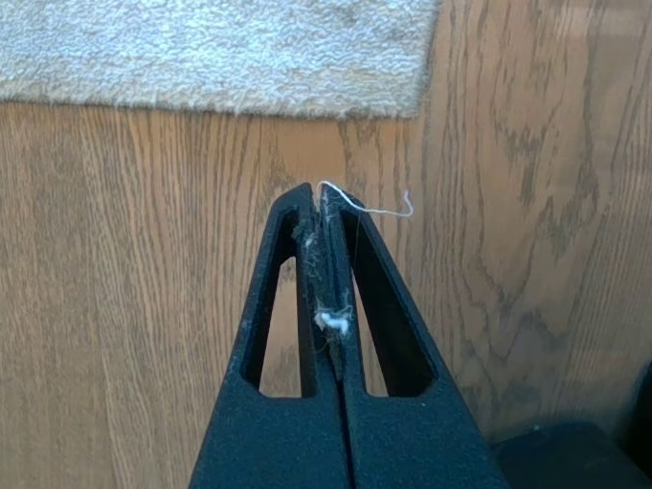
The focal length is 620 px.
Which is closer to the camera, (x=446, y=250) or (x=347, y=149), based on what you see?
(x=347, y=149)

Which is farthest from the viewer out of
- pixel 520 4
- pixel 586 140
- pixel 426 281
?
pixel 426 281

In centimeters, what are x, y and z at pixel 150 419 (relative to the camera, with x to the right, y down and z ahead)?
(-16.0, 15.9, 54.8)

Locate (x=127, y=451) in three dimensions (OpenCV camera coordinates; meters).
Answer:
(-0.186, 0.194, 0.563)

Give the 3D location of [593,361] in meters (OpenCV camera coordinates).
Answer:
(0.221, 0.098, 0.543)

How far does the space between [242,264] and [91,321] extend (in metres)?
0.138

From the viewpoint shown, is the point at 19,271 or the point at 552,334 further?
the point at 552,334

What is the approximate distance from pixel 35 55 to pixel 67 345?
244mm

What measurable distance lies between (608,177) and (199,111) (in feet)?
0.976

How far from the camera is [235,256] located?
0.480 metres

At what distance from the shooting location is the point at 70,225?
45.9cm

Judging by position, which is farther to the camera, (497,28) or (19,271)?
(19,271)

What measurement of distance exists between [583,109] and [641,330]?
0.201 meters

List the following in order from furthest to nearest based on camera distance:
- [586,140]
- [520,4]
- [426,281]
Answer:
[426,281] → [586,140] → [520,4]

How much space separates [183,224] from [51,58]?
14.9 centimetres

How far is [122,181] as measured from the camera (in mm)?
446

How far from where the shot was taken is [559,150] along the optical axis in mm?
456

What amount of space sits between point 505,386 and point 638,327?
11.5 cm

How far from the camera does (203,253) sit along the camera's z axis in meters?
0.476

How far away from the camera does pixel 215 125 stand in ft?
1.420

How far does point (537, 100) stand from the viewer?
440 millimetres

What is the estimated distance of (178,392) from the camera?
1.760 ft

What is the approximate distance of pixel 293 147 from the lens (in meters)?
0.444
